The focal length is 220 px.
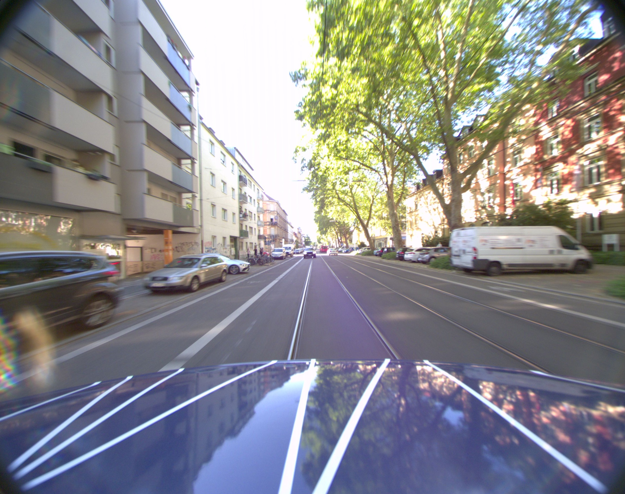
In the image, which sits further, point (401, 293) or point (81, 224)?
point (81, 224)

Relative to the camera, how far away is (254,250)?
3378 centimetres

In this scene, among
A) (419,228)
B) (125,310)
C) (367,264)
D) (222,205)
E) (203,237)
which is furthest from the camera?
(419,228)

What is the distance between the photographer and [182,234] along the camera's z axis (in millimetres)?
21391

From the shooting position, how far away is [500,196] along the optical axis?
24.1m

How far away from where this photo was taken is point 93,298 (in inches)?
184

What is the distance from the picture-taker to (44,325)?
12.6 feet

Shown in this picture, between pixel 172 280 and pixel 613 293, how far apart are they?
45.9 feet

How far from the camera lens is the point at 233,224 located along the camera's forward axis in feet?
96.1

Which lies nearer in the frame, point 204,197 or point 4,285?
point 4,285

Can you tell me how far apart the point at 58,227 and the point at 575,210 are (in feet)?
108

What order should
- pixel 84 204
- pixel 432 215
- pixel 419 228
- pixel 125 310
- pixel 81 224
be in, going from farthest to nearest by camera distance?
pixel 419 228, pixel 432 215, pixel 81 224, pixel 84 204, pixel 125 310

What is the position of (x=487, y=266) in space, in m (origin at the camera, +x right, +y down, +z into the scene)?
(8.33, 0.81, 10.53)

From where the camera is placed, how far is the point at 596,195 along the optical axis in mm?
15996

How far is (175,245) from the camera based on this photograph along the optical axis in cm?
2116

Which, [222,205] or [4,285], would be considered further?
[222,205]

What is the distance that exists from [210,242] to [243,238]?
11.1 m

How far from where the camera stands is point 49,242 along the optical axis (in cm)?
923

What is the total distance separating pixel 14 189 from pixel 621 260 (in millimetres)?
27669

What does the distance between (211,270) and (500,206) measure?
29362mm

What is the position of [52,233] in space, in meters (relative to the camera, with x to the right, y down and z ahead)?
(-11.14, -0.68, 9.36)

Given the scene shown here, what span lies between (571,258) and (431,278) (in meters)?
6.51

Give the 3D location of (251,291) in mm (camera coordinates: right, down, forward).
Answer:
(-2583, 1744, 9138)
